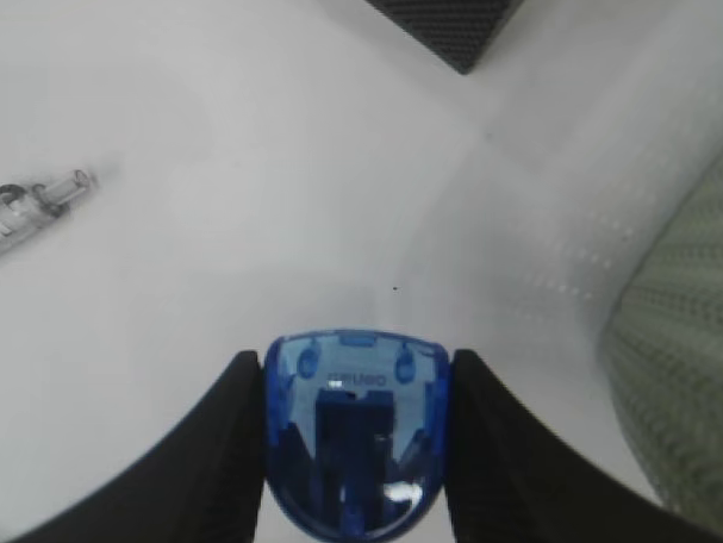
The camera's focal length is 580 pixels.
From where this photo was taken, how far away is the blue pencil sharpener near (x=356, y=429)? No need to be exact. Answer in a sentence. I'd estimate 112 mm.
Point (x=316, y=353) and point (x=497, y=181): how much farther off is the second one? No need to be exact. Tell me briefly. Estimated 50 mm.
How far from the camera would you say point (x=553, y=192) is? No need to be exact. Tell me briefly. Approximately 161 mm.
